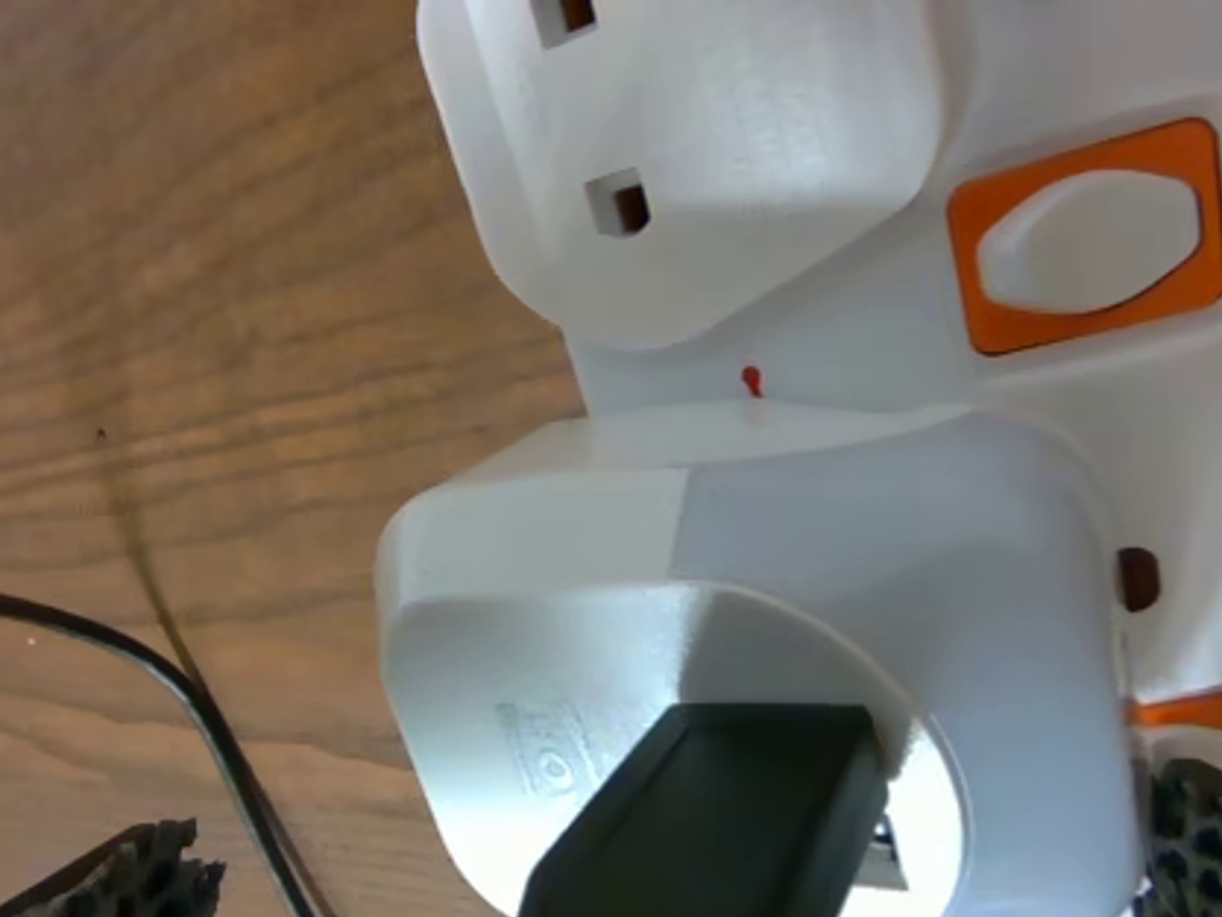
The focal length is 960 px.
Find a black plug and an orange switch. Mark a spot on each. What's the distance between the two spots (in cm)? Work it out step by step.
Black plug: at (710, 862), depth ≈ 5.4 cm
Orange switch: at (1094, 241), depth ≈ 8.0 cm
Offset in the image plane ≈ 5.5 cm
Depth offset = 8.0 - 5.4 = 2.6 cm
Total distance = √(offset in the image plane² + depth offset²) = √(5.5² + 2.6²) = 6.1 cm
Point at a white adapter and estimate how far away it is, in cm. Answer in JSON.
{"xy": [760, 675], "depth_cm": 6.9}
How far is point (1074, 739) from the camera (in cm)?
6.5
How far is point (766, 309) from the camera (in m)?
0.091
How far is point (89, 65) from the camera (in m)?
0.154
